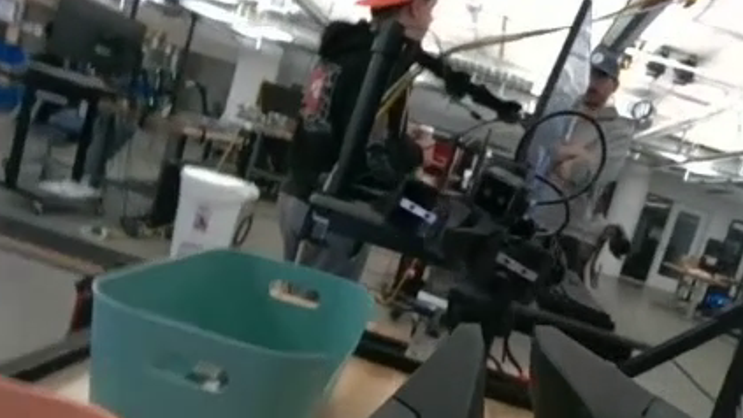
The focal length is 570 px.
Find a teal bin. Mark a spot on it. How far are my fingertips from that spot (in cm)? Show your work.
Where the fingertips would meet: at (509, 350), depth ~ 11.0 cm
Teal bin: at (218, 357), depth ~ 38.0 cm
Ahead = object depth - fingertip depth = 38.0 - 11.0 = 27.0 cm
Right of the fingertips ~ -16.9 cm
Down from the fingertips ~ 5.3 cm
Straight-line distance = sqrt(ahead**2 + right**2 + down**2) = sqrt(27.0**2 + (-16.9)**2 + 5.3**2) = 32.3 cm
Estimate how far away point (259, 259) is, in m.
0.646
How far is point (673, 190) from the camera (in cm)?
503.4
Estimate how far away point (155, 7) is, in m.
4.760
